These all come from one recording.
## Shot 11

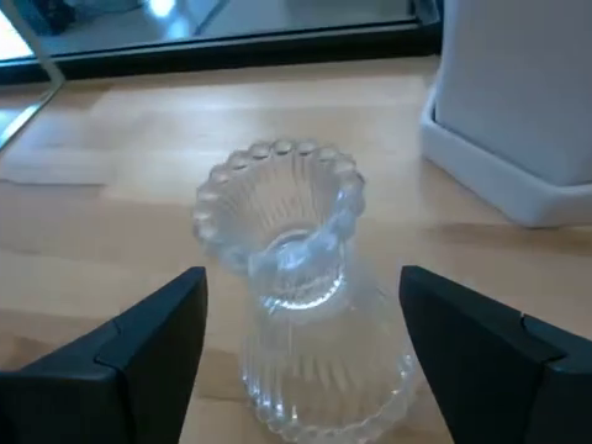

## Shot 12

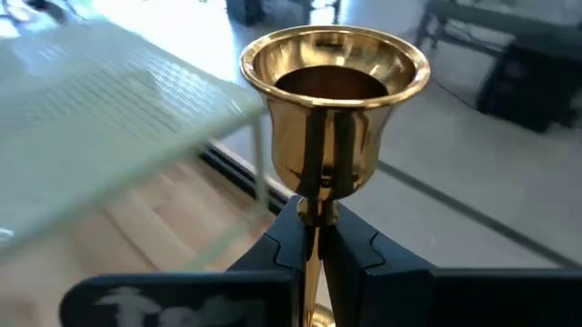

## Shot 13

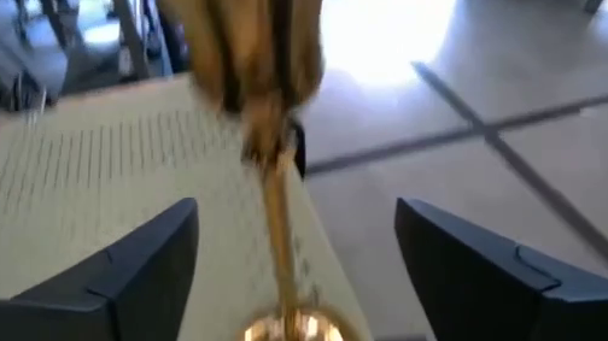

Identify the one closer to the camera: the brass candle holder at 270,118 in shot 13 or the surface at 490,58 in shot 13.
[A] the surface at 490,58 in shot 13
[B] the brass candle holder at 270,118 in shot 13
B
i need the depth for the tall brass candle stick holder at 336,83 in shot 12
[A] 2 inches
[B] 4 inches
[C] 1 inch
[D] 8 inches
B
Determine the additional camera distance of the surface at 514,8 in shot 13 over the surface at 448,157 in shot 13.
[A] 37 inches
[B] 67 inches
A
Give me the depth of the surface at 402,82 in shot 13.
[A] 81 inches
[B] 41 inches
A
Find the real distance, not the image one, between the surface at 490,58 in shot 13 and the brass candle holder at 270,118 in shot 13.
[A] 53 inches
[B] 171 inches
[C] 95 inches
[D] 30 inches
C
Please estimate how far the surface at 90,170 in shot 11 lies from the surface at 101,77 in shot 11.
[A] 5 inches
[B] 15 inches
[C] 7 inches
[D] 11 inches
A
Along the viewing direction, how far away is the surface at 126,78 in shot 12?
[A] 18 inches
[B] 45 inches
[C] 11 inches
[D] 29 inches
C
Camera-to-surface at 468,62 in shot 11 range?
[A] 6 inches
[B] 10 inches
A
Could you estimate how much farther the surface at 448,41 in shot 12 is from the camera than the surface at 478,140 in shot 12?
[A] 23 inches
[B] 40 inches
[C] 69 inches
A
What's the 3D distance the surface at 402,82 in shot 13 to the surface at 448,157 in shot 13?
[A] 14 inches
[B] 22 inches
B
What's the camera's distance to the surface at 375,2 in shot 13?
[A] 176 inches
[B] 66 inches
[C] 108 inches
C
